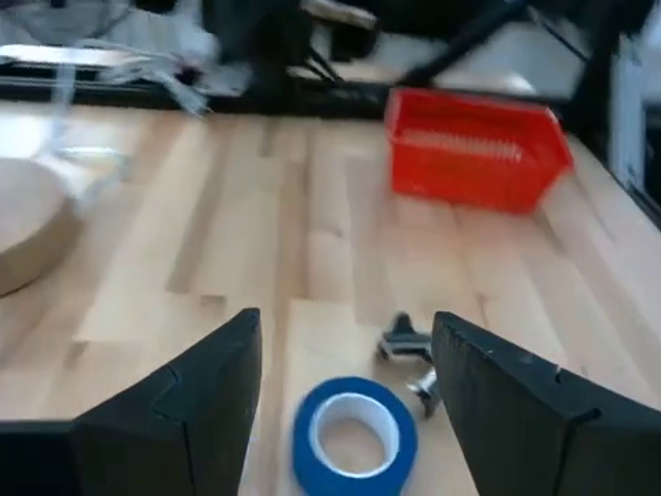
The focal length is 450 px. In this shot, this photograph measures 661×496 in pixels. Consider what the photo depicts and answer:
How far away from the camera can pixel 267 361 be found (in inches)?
10.74

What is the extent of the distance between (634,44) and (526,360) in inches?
21.18

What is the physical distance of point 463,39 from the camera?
1.566 feet

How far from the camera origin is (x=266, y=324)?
294 millimetres

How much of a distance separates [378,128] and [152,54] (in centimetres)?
30.2

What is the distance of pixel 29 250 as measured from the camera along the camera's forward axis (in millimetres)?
290

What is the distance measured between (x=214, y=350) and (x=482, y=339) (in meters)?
0.053

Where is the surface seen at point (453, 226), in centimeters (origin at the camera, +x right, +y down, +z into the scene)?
(10.7, -1.9, 39.6)

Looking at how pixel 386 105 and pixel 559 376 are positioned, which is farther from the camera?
pixel 386 105

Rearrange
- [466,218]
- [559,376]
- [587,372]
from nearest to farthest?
[559,376] < [587,372] < [466,218]

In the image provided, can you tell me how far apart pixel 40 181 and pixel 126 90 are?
214mm

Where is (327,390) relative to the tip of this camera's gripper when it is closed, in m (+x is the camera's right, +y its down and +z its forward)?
(-0.007, 0.055, 0.124)

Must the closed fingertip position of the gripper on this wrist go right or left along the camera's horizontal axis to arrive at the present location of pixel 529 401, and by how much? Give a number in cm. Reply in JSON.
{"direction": "right", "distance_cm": 2.6}

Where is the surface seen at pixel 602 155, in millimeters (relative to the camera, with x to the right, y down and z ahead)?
(305, -104, 514)

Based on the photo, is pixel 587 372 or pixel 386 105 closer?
pixel 587 372

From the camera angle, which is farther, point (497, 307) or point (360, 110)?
point (360, 110)

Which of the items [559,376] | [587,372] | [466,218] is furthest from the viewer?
[466,218]

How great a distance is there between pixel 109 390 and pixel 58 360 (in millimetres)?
41

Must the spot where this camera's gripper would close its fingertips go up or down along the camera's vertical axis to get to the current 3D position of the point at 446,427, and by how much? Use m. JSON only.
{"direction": "down", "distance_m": 0.081}

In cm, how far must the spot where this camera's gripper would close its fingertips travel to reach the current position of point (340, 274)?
22.6

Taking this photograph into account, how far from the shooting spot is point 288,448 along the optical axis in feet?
0.769

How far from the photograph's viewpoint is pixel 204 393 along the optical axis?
0.216 feet

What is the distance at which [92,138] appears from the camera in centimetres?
45.3

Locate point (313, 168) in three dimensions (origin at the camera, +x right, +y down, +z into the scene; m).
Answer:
(-0.018, -0.079, 0.444)

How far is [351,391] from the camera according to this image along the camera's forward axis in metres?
0.235

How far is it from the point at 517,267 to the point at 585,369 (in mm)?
96

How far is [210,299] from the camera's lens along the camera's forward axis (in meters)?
0.305
